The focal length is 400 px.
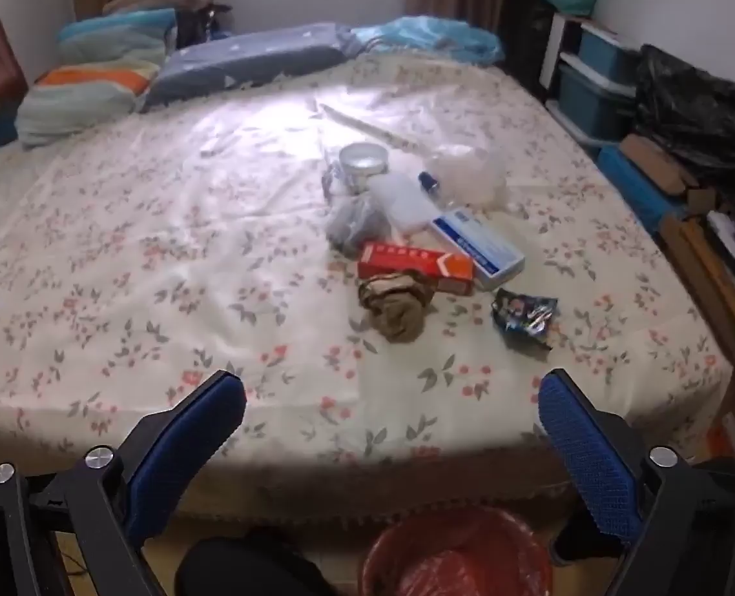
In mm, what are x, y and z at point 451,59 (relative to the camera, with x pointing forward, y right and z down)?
(963, 236, -674)

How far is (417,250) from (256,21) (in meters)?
2.038

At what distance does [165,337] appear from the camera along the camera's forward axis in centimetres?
45.0

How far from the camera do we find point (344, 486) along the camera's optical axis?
40.3 cm

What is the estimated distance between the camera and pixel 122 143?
82.3 cm

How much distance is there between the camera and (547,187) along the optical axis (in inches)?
24.85

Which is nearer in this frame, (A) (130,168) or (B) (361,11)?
(A) (130,168)

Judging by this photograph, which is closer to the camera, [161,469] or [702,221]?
[161,469]

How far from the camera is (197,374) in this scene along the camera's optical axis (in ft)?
1.367

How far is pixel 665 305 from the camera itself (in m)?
0.459

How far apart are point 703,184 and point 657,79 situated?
0.426 m

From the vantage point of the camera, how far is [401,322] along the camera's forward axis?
426 mm

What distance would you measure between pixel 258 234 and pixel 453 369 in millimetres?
341

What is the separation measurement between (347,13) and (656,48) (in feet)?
5.261

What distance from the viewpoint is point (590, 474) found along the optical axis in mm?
83

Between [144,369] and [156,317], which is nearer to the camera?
[144,369]

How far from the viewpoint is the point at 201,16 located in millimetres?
1324

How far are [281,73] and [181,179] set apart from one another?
0.499 metres

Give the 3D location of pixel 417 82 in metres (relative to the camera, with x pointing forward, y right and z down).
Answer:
(0.912, 0.126, -0.553)

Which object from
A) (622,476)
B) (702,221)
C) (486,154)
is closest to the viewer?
(622,476)

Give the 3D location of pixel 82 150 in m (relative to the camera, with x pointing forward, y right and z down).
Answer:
(0.829, -0.790, -0.385)

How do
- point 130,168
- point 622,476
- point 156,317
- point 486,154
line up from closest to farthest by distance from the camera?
point 622,476 < point 156,317 < point 486,154 < point 130,168

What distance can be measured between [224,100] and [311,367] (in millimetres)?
855
